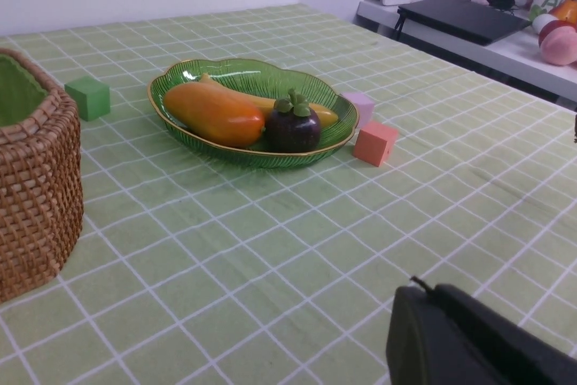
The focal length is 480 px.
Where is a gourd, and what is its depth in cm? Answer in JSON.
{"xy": [217, 113], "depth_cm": 53.3}
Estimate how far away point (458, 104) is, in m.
0.830
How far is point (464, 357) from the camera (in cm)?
8.6
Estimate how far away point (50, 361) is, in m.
0.317
